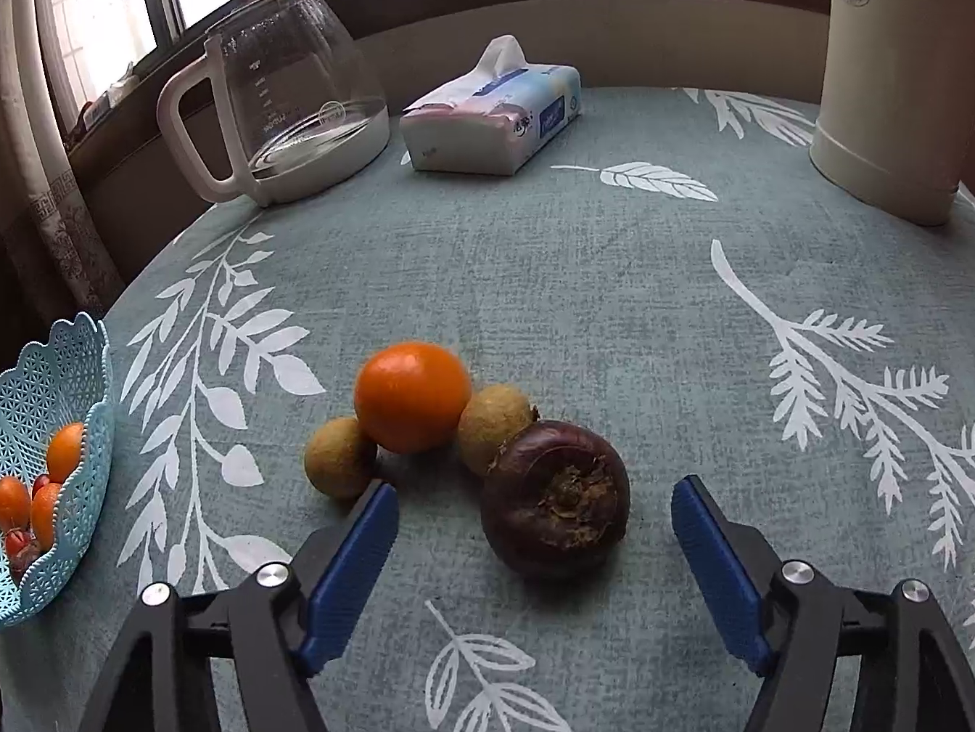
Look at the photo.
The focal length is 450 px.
For a two-finger grasp, how wide is the dark brown round fruit at [557, 494]? Tell me briefly.
Answer:
0.039 m or so.
In the actual world, the small yellowish fruit at [339, 454] is how far from the tissue pack at [492, 117]? Tell me briefly.
Answer:
Around 0.224 m, point to point.
What is the depth value of the orange at [412, 392]? Tell me briefly.
Answer:
0.134 m or so.
Where along the depth axis is the tissue pack at [492, 117], counting from the camera? Tell me briefly.
Answer:
0.252 m from the camera.
Ranking the small yellowish fruit at [339, 454] and the dark brown round fruit at [557, 494] by distance from the camera, which comes out farther? Tell me briefly.
Answer:
The small yellowish fruit, by depth.
Estimate the real-world distance between the orange at [412, 392] and the dark brown round fruit at [557, 494]. Tell me briefly.
Answer:
~0.055 m
